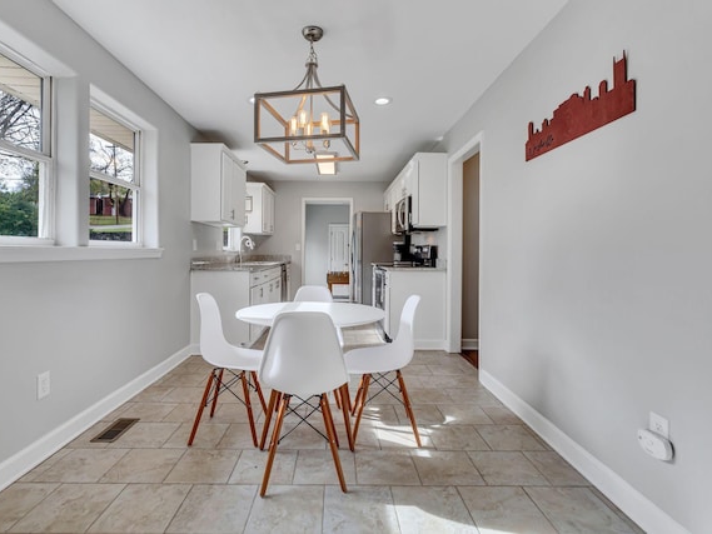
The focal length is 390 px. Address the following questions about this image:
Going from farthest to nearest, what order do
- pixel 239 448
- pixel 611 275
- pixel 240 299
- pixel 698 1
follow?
pixel 240 299 > pixel 239 448 > pixel 611 275 > pixel 698 1

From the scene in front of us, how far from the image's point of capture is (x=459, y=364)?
3716mm

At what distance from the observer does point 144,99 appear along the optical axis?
2974 millimetres

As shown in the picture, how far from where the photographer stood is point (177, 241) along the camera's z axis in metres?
3.63

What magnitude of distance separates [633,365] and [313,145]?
1772 millimetres

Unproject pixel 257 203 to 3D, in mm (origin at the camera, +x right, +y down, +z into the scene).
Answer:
(-1479, -950, 5772)

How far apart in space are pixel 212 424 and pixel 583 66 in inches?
110

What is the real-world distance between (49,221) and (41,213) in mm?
62

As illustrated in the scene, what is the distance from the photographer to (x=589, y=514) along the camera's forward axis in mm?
1612

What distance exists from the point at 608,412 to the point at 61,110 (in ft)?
10.6

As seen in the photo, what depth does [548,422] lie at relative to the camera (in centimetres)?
223

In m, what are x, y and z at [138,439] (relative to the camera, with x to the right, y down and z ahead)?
(-1.22, 0.97, 2.15)

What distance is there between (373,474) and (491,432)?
2.80ft

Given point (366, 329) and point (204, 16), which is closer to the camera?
point (204, 16)

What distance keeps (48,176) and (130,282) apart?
901 millimetres

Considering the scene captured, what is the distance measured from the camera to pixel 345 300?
8732 millimetres

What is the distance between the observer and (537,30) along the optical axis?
2.28 m

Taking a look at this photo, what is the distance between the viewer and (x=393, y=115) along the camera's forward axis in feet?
12.1

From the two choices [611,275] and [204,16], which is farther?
[204,16]

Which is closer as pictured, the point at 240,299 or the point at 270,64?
the point at 270,64

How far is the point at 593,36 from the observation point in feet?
6.05

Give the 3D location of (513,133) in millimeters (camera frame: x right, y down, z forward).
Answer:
(1050, -896, 2654)

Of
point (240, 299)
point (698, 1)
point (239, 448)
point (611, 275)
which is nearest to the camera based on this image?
point (698, 1)
